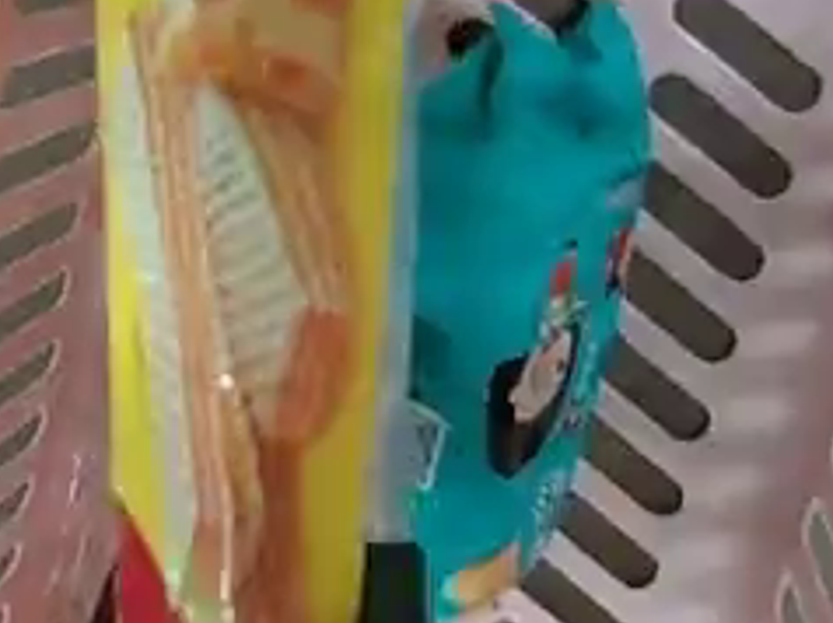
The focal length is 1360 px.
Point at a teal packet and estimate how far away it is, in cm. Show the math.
Pixel: (537, 120)
Edge pixels: (520, 574), (536, 25)
Apparent size = √((536 − 520)² + (574 − 25)²) = 549 px
True size ≈ 10.1 cm
Distance = focal length × true size / apparent size = 1360 × 10.1 / 549 = 25.0 cm
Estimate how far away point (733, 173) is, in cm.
26.7
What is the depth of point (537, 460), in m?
0.242
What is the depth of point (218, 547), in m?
0.109
